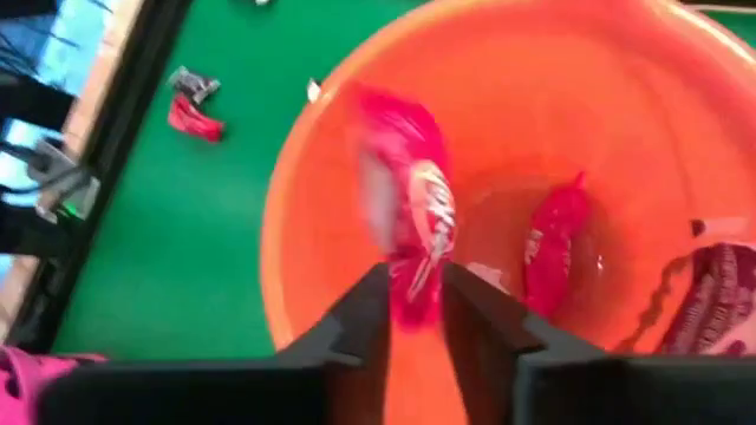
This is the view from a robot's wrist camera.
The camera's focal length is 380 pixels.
Input: State the lateral offset of the red candy at column 409, row 218 with respect to the gripper tips.
Output: 0.3 cm to the left
Input: From the gripper's perspective, how far above or below its aim is the red candy at column 409, row 218?
Output: 1.3 cm up
